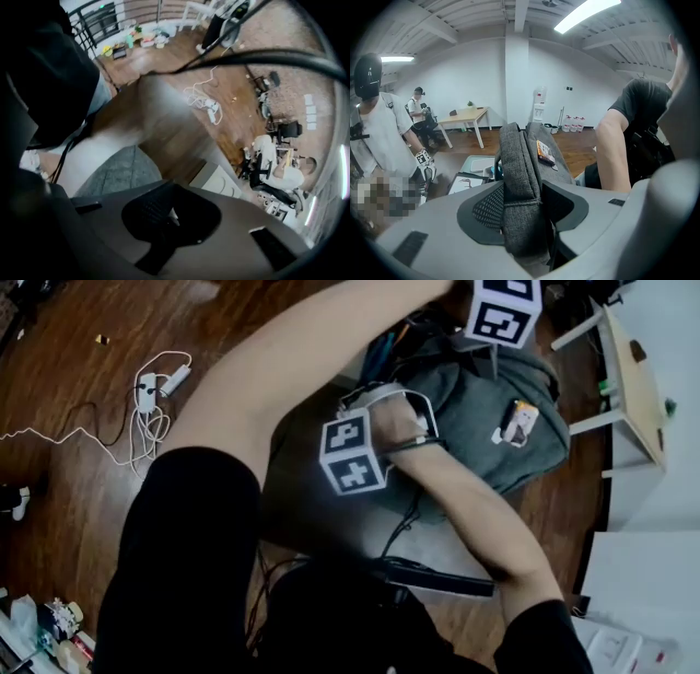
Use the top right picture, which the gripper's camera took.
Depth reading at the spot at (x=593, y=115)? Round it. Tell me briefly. It's 2.7 metres away.
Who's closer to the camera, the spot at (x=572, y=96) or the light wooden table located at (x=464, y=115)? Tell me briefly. The light wooden table located at (x=464, y=115), I think.
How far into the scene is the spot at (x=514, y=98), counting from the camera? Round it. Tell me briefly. It's 2.0 metres away.
